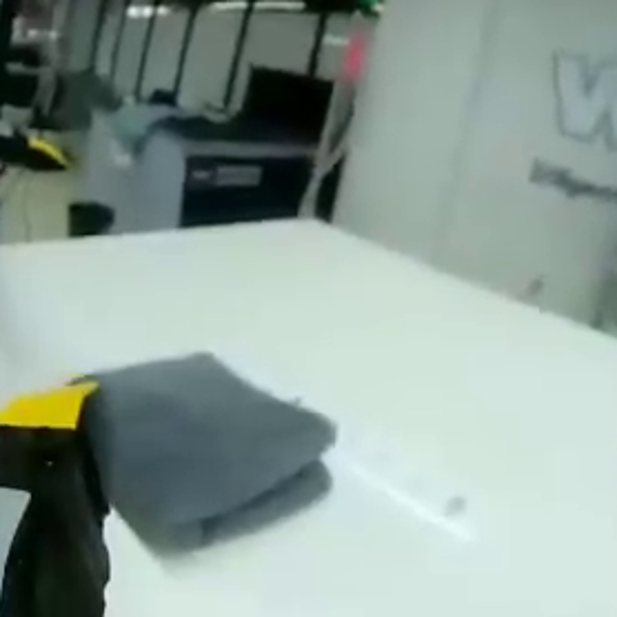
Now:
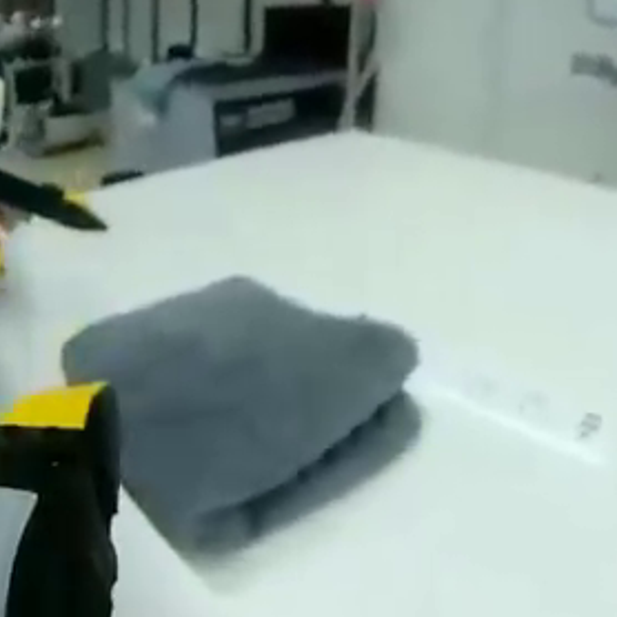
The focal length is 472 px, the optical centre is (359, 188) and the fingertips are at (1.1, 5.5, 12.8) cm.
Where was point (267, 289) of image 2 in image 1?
[225, 366]
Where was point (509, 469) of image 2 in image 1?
[390, 526]
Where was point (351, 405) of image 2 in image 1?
[282, 462]
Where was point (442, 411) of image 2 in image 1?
[346, 479]
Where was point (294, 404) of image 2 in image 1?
[241, 455]
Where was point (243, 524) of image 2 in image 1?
[198, 536]
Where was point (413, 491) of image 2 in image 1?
[318, 530]
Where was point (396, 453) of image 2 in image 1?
[307, 503]
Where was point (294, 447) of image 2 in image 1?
[240, 485]
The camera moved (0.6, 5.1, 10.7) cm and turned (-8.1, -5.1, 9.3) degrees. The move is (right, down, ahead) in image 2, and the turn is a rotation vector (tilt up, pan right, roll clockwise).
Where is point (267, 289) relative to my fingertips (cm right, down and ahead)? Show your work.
Same point in image 1: (225, 366)
Lens distortion: too large to triangulate
Estimated depth ≈ 35.6 cm
Right of the camera ≈ -7.2 cm
Down from the camera ≈ 7.9 cm
Offset = (right, down, depth) − fingertips = (-7.2, 7.9, 35.6) − (1.1, 5.5, 12.8) = (-8.3, 2.4, 22.8) cm
If I closed now, would that point be between the fingertips? no
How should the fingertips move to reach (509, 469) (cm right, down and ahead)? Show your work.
Same point in image 1: (390, 526)
Lens distortion: too large to triangulate
Estimated depth ≈ 23.5 cm
Right of the camera ≈ 8.9 cm
Down from the camera ≈ 16.8 cm
Offset = (right, down, depth) − fingertips = (8.9, 16.8, 23.5) − (1.1, 5.5, 12.8) = (7.8, 11.3, 10.7) cm
If I closed now, would that point be between the fingertips? no
